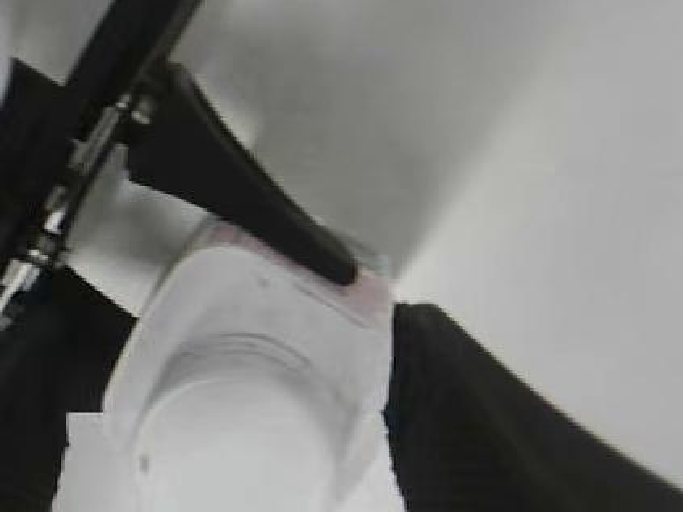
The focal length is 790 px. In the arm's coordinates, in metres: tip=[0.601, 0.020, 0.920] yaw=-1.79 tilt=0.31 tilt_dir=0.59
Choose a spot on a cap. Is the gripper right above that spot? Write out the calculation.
Cap: at (243, 461)
Spot straight below the gripper: (276, 267)
Gap right in the picture ~ 0.000 m
Gap up in the picture ~ -0.026 m
Picture right, in the arm's axes = (cos(yaw), sin(yaw)) = (cos(-1.79), sin(-1.79)) = (-0.217, -0.976)
Picture up, in the arm's axes = (-sin(yaw), cos(yaw)) = (0.976, -0.217)
Move = gap right * picture right + gap up * picture up = 0.000 * (-0.217, -0.976) + (-0.026) * (0.976, -0.217) = (-0.025, 0.006) m
New position = tip + move = (0.601, 0.020) + (-0.025, 0.006) = (0.576, 0.026) m
Length of the move = sqrt((-0.025)**2 + 0.006**2) = 0.026 m
Lined up (within 0.02 m)? 0.026 >= 0.02, so no
